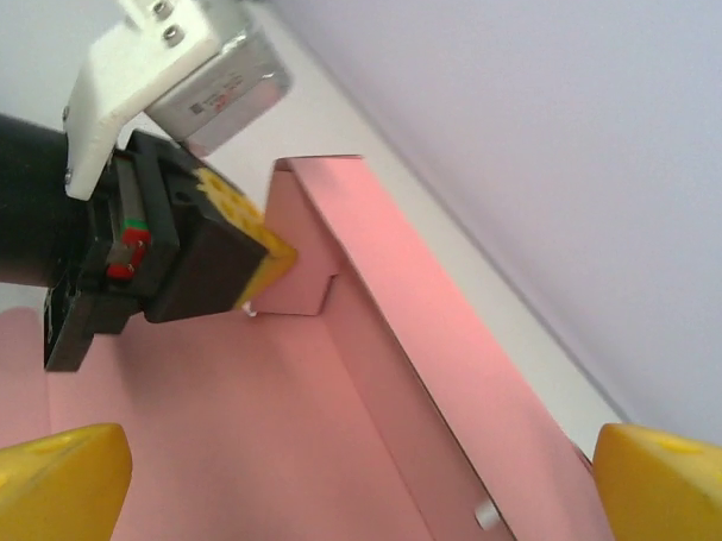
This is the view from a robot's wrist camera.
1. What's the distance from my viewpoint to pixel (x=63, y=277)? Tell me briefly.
Pixel (x=63, y=277) is at a depth of 6.4 in.
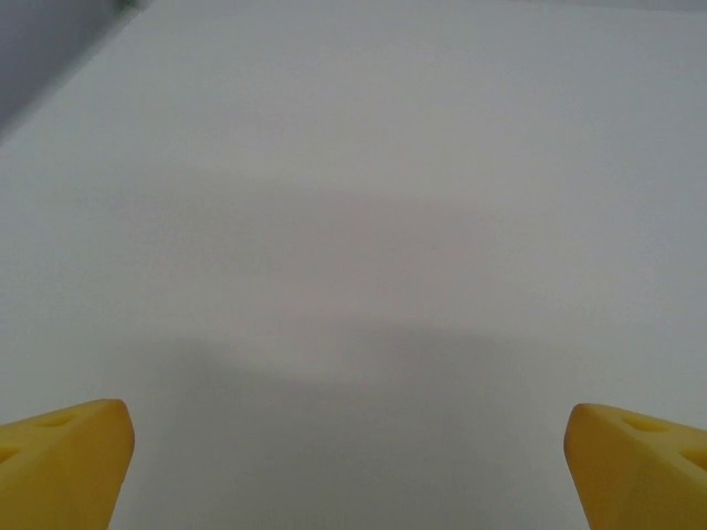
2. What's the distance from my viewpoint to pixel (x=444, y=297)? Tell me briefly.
Pixel (x=444, y=297) is at a depth of 7.1 in.
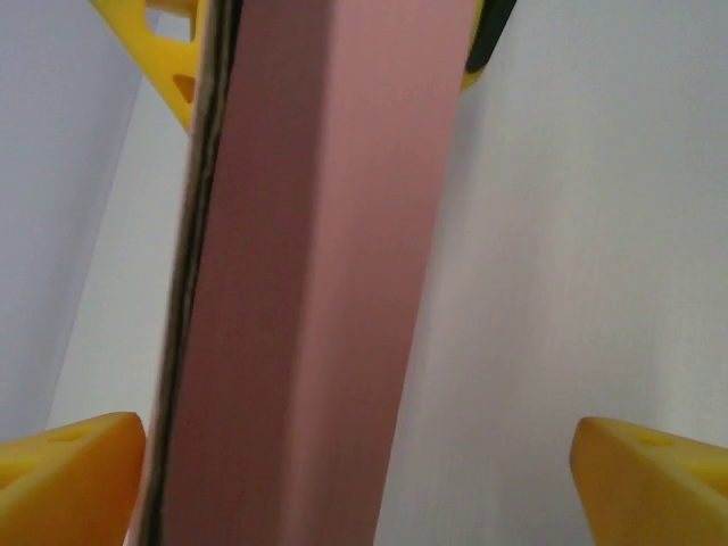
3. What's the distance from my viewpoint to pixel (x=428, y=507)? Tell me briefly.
Pixel (x=428, y=507) is at a depth of 7.7 in.
